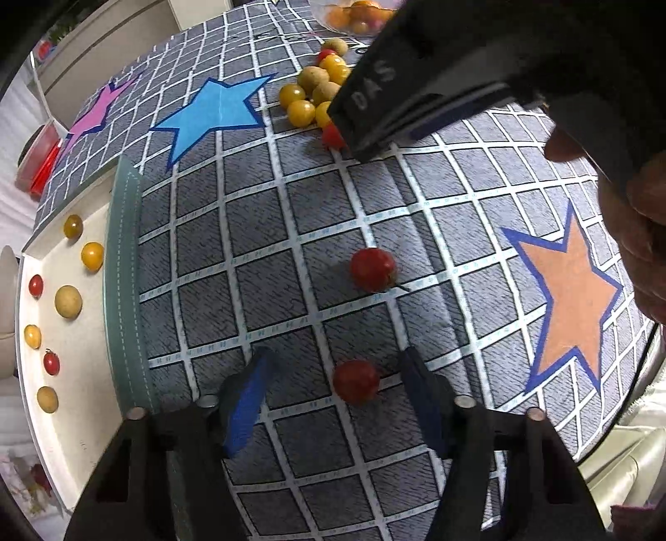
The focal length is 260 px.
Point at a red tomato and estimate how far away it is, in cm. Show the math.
Pixel: (354, 378)
Opposite edges: (332, 382), (379, 382)
Apparent size = 379 - 332 = 47 px
Actual size ≈ 2.1 cm
Distance = focal length × actual size / apparent size = 260 × 2.1 / 47 = 11.6 cm
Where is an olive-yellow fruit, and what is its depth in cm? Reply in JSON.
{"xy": [313, 75], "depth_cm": 14.6}
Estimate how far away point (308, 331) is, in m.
0.129
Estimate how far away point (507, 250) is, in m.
0.137
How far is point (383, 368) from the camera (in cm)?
12.3
